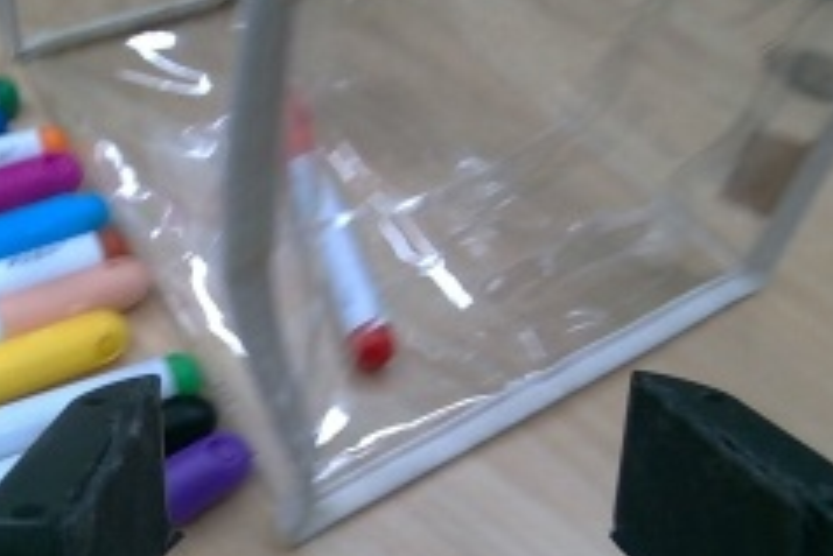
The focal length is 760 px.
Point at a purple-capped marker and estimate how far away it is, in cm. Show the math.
Pixel: (208, 466)
Endpoints: (185, 449), (220, 497)
Size in the image = √((220 − 185)² + (497 − 449)²) = 59 px
Real size ≈ 1.6 cm
Depth = focal length × real size / size in the image = 760 × 1.6 / 59 = 20.6 cm
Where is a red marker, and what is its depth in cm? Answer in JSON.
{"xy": [320, 215], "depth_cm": 28.0}
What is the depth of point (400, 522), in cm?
21.4
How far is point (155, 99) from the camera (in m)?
0.309
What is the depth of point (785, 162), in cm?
24.5
